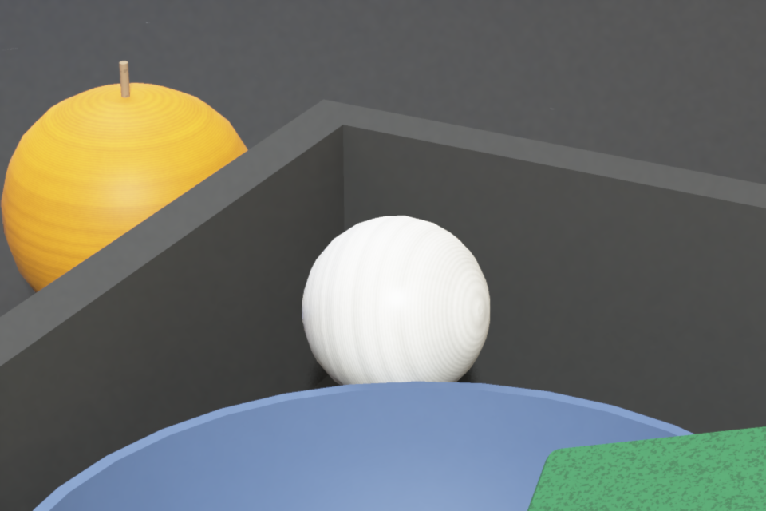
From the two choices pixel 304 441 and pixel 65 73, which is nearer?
pixel 304 441

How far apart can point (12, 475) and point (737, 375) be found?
189 millimetres

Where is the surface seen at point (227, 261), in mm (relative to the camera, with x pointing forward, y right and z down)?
(499, -39, 1)

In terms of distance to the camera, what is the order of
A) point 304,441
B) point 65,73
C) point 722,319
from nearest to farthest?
point 304,441, point 722,319, point 65,73

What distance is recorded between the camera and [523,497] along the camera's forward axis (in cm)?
44.1

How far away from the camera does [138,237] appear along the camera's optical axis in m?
0.478

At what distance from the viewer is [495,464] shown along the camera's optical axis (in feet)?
1.452

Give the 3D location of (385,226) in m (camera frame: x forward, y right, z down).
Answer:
(0.449, 0.001, -0.007)

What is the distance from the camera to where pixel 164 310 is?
18.79 inches

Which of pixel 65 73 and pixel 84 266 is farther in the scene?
pixel 65 73

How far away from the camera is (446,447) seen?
444mm

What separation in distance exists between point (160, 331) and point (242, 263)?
37 millimetres

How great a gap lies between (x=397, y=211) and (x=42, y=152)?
10.3cm

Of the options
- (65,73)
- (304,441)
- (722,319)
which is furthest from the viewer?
(65,73)

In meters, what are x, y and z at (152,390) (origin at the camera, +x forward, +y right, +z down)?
(0.480, -0.055, 0.032)

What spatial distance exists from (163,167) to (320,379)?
0.073m

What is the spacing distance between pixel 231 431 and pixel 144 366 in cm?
4.9

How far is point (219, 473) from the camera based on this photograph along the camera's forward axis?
0.432 meters

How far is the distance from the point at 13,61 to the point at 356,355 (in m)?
0.396

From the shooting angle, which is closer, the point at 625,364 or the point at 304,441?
the point at 304,441

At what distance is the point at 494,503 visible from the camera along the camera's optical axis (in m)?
0.443

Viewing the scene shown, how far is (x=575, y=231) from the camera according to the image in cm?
52.0

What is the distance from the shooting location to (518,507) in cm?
44.2
